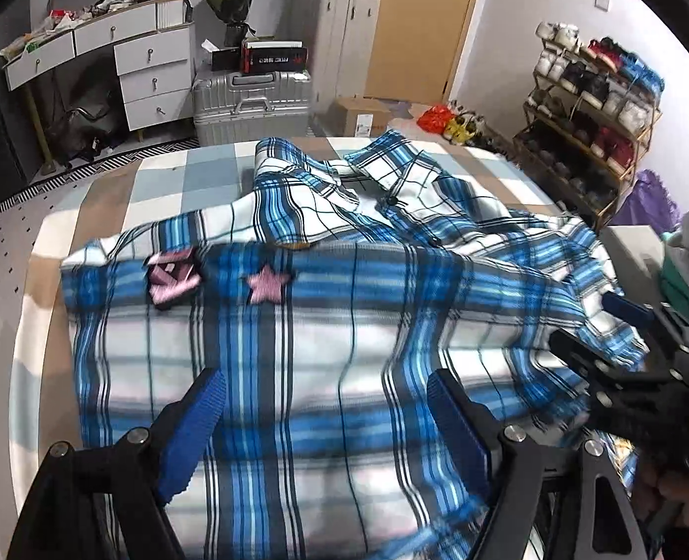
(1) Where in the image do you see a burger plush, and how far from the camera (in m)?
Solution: There isn't a burger plush in this view.
